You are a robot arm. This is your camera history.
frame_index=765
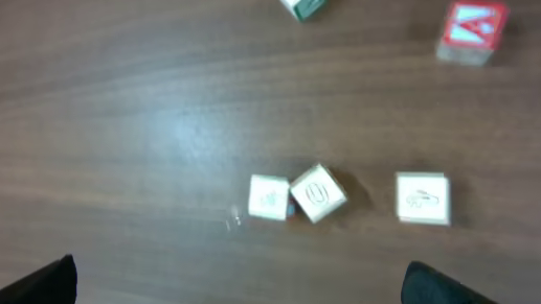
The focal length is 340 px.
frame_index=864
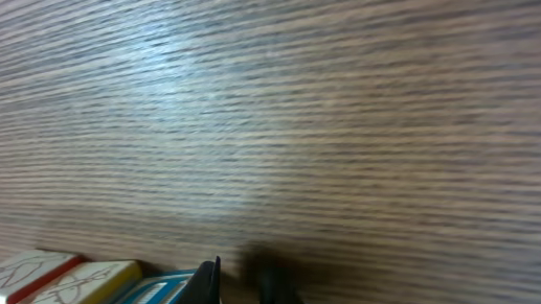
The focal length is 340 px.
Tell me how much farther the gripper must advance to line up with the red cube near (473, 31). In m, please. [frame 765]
0.16 m

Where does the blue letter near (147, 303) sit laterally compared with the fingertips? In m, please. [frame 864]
left: 0.03 m

